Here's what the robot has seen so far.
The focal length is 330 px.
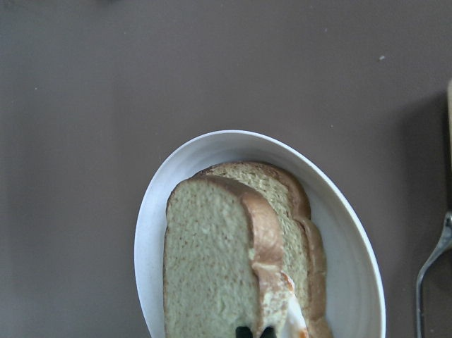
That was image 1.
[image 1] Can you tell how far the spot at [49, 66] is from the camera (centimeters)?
44.7

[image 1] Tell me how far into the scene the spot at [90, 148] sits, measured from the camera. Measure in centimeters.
38.2

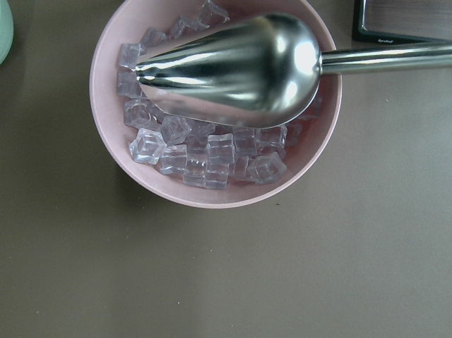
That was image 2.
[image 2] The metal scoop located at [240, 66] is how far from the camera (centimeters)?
24.6

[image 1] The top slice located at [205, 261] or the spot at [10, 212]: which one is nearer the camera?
top slice located at [205, 261]

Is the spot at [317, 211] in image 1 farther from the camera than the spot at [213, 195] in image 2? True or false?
false

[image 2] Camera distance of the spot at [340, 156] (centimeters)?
35.3

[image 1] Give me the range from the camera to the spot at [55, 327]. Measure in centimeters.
45.4

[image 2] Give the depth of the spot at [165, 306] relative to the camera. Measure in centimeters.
33.9

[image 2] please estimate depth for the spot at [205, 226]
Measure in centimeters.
34.7

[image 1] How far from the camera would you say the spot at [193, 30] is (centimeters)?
27.2

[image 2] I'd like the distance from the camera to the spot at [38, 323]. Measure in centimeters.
33.7

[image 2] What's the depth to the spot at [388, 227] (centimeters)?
34.6

